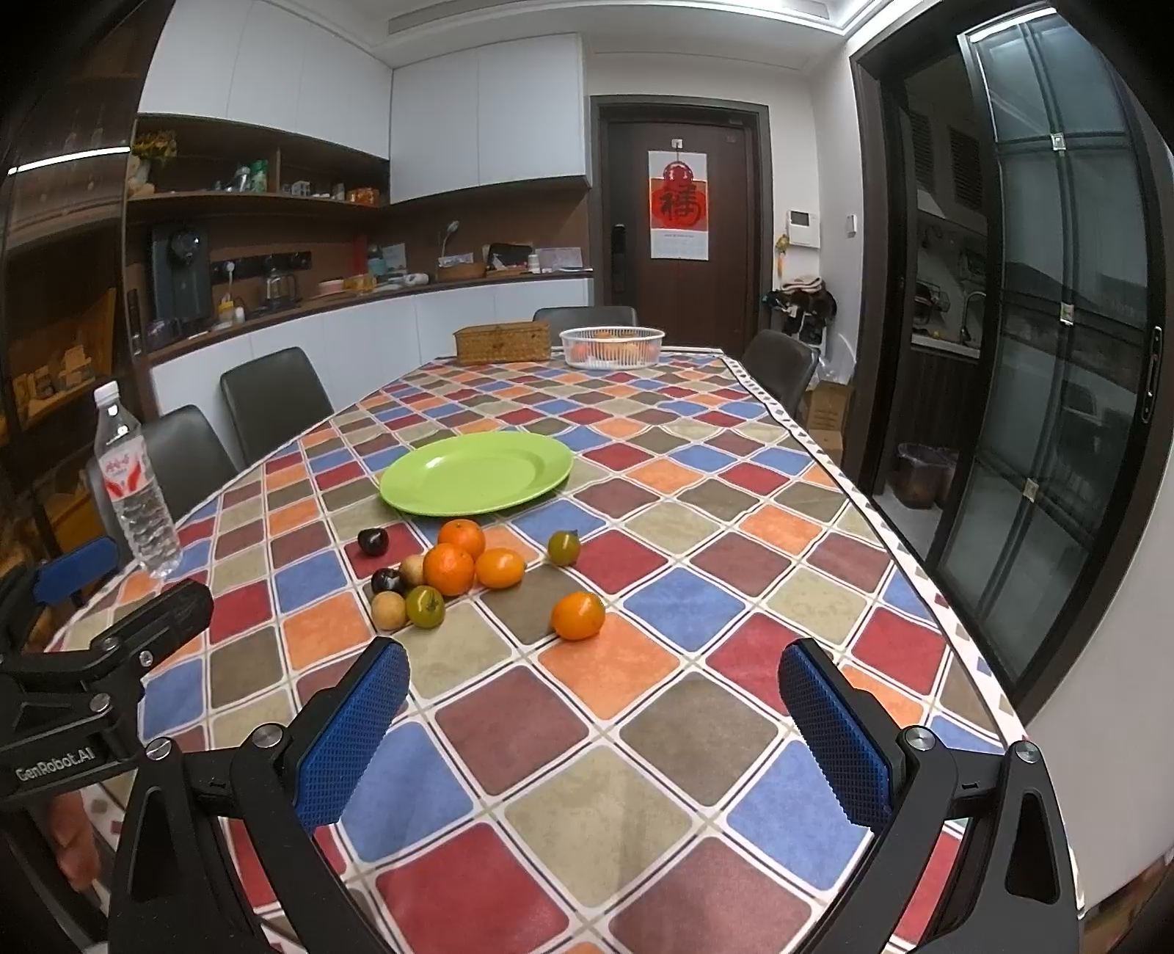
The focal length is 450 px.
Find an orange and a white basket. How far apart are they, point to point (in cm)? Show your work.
Orange: at (446, 564), depth: about 31.1 cm
White basket: at (609, 346), depth: about 98.2 cm
Difference in the image plane: about 42.8 cm
Depth difference = 98.2 - 31.1 = 67.1 cm
Straight-line distance = sqrt(difference in the image plane^2 + depth difference^2) = sqrt(42.8^2 + 67.1^2) = 79.6 cm
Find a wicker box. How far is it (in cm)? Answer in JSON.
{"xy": [519, 339], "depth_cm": 111.3}
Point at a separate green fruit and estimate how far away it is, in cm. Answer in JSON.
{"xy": [425, 604], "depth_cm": 28.7}
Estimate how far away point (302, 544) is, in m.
0.388
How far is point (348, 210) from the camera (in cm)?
165.2
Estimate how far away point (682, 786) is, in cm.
19.1
